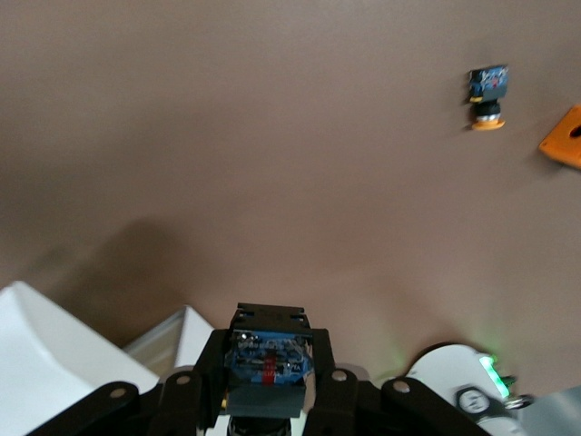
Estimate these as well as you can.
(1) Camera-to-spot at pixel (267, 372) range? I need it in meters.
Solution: 0.142 m
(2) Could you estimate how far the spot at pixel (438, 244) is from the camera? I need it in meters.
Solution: 0.572 m
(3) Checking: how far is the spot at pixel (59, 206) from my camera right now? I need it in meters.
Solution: 0.464 m
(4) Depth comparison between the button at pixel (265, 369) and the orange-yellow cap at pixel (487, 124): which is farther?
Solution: The orange-yellow cap
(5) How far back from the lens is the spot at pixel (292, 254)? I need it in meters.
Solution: 0.544 m
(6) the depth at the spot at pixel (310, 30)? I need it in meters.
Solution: 0.415 m
